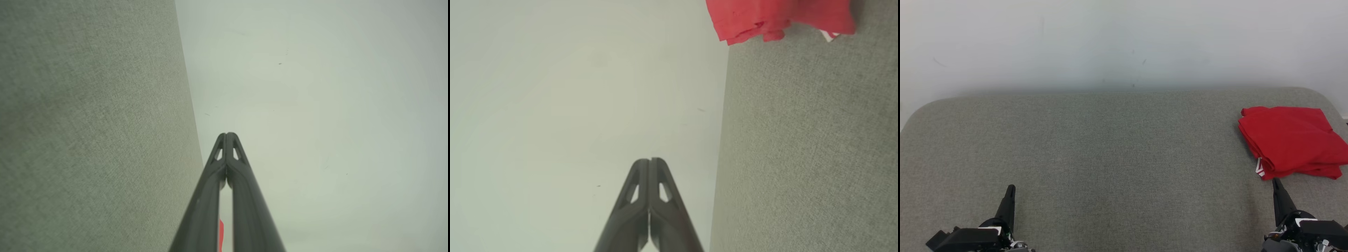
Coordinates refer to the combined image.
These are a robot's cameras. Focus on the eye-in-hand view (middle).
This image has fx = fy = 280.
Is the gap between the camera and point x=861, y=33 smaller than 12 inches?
yes
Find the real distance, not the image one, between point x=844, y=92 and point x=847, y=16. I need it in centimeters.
4.5 centimeters
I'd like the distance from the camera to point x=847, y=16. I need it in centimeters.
17.7 centimeters
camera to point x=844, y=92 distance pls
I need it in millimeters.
188 millimeters
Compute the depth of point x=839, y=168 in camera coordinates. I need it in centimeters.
18.9 centimeters
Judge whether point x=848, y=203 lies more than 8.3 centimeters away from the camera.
yes
